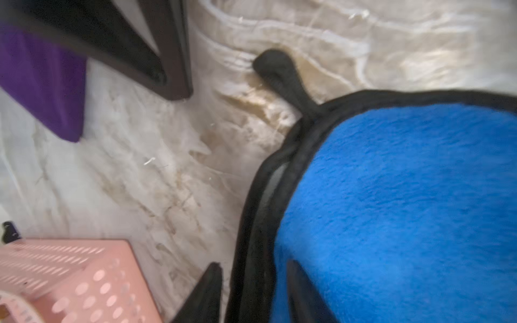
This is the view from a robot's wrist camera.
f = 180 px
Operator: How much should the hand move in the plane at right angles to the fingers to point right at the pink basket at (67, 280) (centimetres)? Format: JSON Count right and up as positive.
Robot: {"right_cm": -16.1, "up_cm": -6.2}
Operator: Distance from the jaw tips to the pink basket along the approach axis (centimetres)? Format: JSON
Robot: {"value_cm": 3.4}
